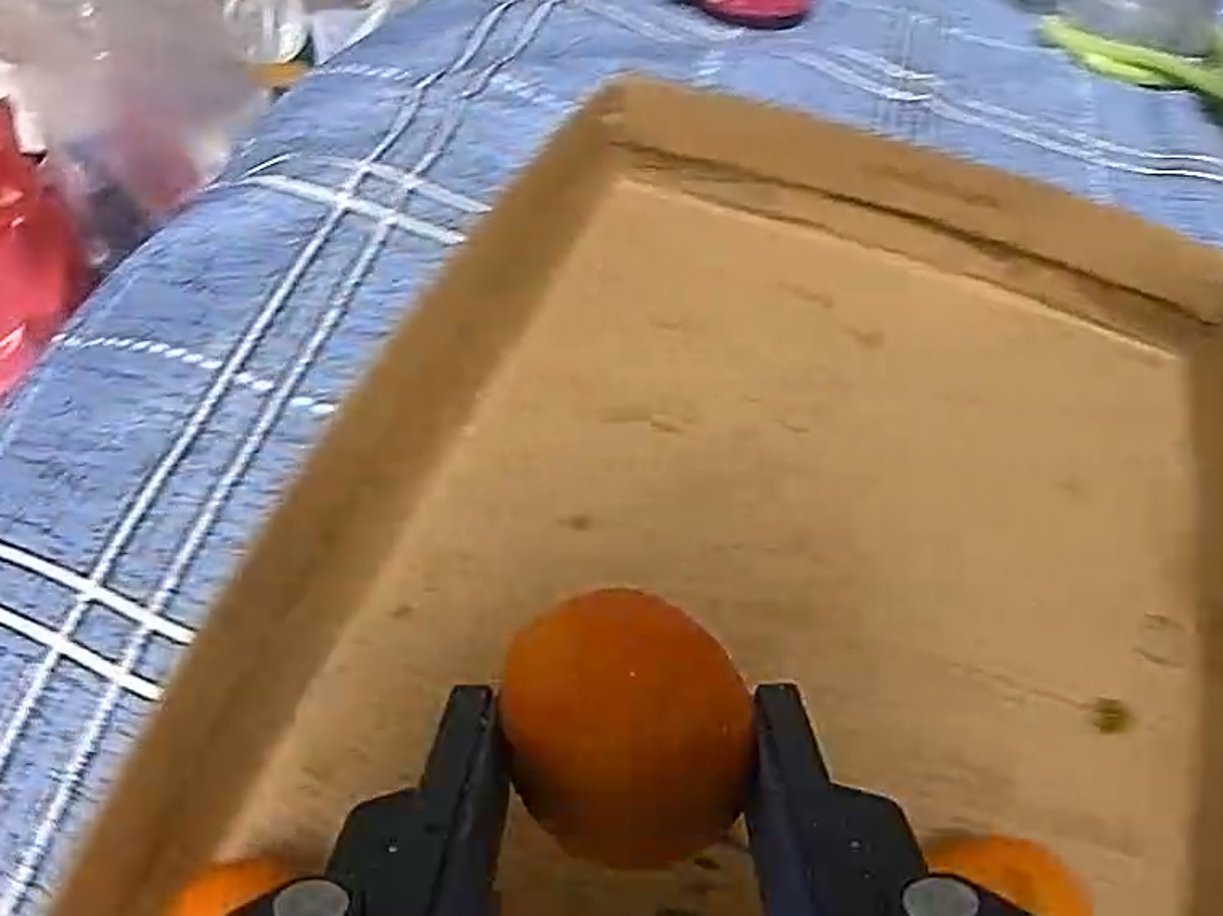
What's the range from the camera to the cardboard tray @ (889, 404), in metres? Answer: 0.253 metres
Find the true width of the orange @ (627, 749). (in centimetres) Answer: 2.9 centimetres
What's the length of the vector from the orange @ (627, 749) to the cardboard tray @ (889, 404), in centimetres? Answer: 17.0 centimetres
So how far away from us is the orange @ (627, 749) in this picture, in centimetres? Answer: 10.4 centimetres
